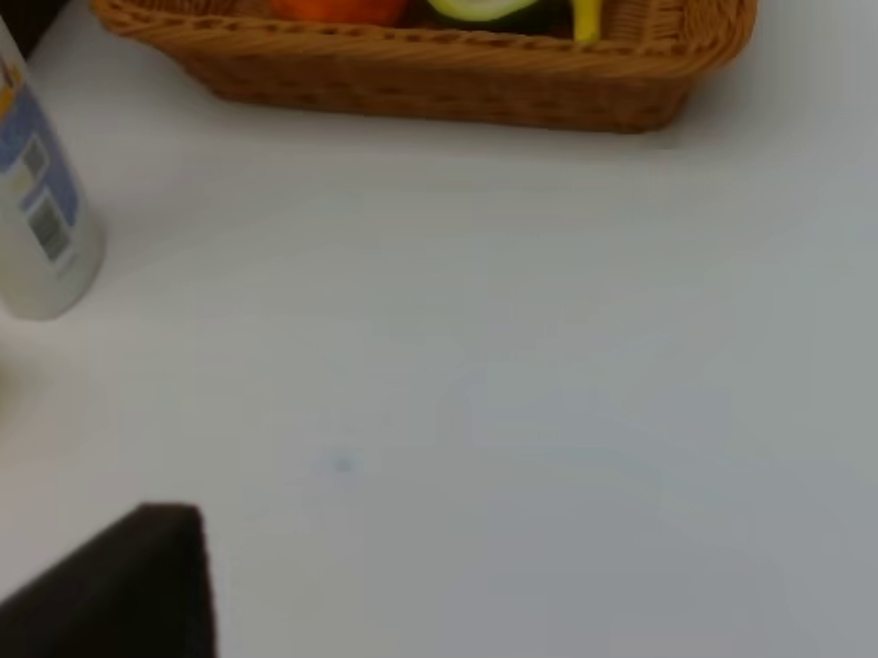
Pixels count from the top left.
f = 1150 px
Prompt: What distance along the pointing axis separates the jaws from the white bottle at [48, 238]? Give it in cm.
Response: 33.3

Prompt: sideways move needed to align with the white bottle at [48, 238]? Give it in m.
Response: left: 0.224

